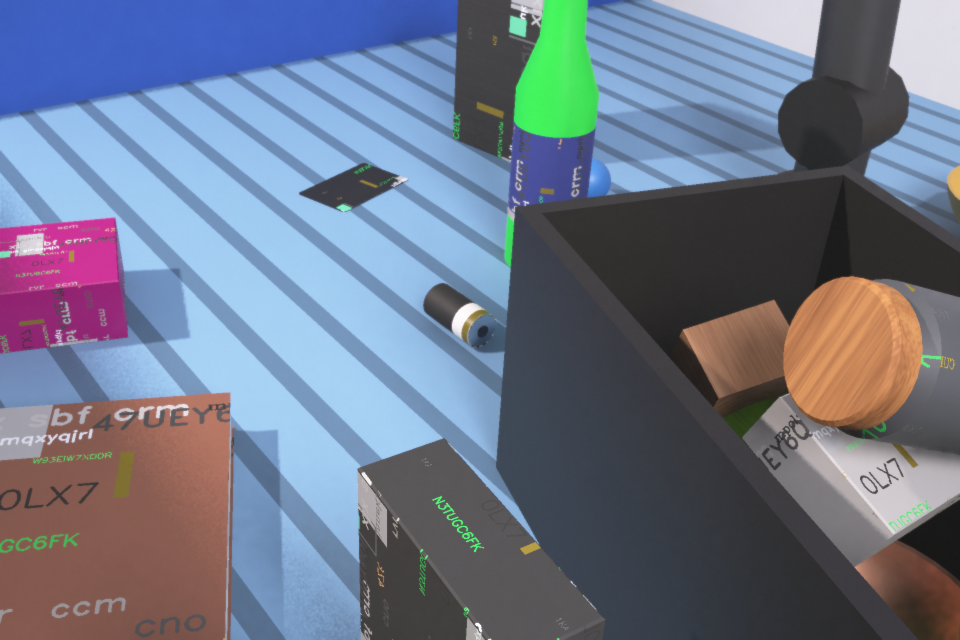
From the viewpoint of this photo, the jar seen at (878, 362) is 0.37 metres away.
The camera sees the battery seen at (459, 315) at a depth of 0.70 metres.
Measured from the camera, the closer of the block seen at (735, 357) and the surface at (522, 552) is the surface at (522, 552).
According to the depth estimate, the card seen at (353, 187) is 0.91 metres from the camera.
